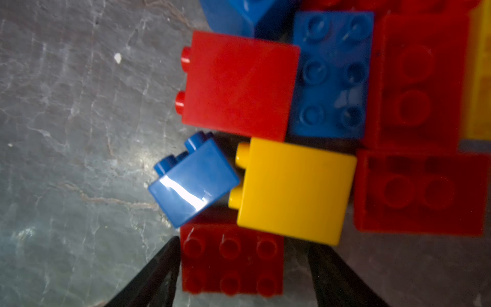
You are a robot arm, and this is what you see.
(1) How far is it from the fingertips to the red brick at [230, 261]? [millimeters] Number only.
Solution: 17
